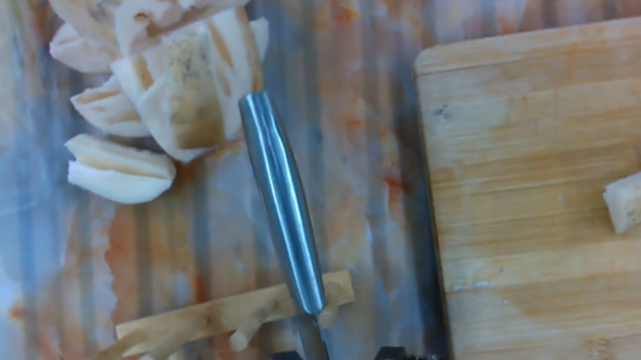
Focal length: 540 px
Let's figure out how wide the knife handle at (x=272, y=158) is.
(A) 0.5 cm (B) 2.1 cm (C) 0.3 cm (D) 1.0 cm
(B)
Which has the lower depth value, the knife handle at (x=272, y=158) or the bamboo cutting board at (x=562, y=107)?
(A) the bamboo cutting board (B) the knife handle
(B)
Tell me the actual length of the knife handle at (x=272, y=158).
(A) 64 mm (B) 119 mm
(B)
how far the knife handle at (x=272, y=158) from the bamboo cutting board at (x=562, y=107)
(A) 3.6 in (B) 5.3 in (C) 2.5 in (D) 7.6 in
(D)
